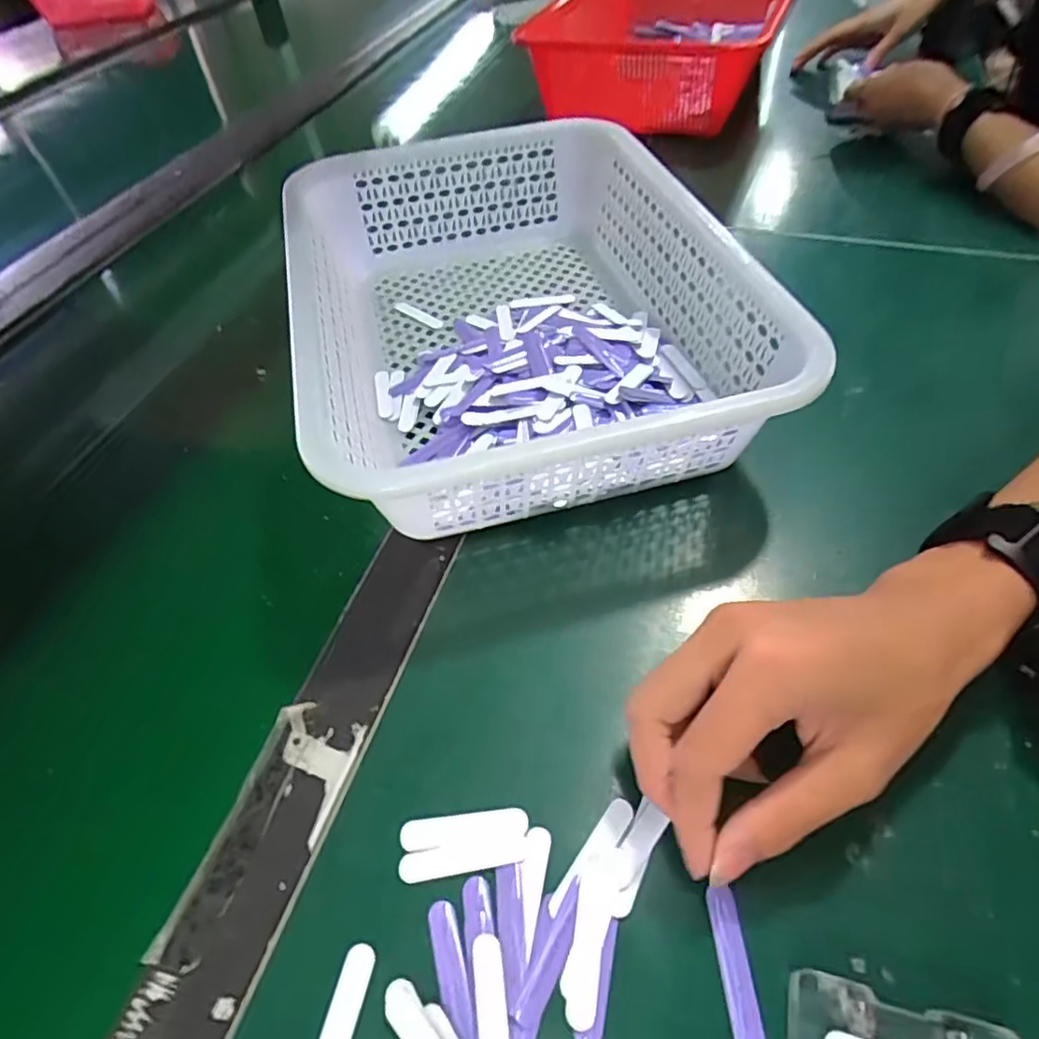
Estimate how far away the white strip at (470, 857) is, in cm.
24.5
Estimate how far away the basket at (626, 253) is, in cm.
41.1
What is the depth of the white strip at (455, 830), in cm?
25.1
